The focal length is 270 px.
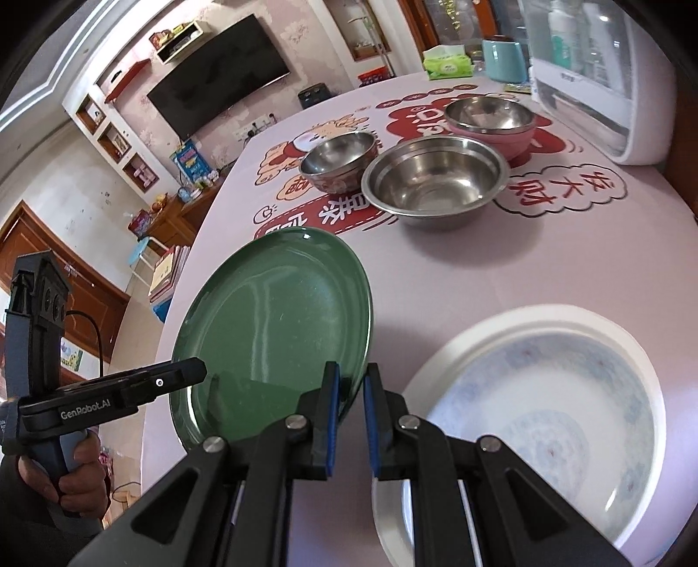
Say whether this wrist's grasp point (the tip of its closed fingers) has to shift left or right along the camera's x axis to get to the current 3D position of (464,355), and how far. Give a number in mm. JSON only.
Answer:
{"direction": "right", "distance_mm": 76}

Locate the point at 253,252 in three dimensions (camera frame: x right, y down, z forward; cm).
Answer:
(-7.6, -3.8, 19.7)

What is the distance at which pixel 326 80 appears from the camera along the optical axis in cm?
150.0

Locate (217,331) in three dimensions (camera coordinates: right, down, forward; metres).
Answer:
(-0.104, 0.024, 0.189)

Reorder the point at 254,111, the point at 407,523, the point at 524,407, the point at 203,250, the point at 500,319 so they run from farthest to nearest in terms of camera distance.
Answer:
1. the point at 254,111
2. the point at 203,250
3. the point at 500,319
4. the point at 524,407
5. the point at 407,523

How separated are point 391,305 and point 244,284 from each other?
12.5 cm

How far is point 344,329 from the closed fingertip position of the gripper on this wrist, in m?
0.024

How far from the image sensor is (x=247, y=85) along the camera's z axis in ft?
4.621

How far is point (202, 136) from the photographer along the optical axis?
5.686ft

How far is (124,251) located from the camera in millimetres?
2549

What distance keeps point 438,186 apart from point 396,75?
5.968 ft

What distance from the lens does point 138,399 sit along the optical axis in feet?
0.361

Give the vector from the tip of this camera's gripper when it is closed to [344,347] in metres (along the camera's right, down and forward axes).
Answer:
(-0.004, -0.013, 0.005)

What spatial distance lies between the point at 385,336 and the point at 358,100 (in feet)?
2.328

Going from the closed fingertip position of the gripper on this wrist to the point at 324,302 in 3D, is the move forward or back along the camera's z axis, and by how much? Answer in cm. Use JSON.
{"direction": "forward", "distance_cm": 2.5}

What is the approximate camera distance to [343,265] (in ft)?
0.503

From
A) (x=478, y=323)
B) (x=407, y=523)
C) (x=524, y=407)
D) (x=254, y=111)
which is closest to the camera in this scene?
(x=407, y=523)

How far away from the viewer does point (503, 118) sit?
0.825 feet

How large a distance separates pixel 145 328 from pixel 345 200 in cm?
252.2

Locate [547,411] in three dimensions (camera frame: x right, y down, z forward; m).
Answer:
(0.133, 0.075, 0.132)

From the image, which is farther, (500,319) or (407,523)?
(500,319)

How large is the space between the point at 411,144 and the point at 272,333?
0.266m

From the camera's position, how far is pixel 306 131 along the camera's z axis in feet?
1.893

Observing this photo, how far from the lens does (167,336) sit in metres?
0.355

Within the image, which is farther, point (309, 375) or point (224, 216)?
point (224, 216)

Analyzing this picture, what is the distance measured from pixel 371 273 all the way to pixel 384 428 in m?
0.193

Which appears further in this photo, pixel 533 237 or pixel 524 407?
pixel 533 237
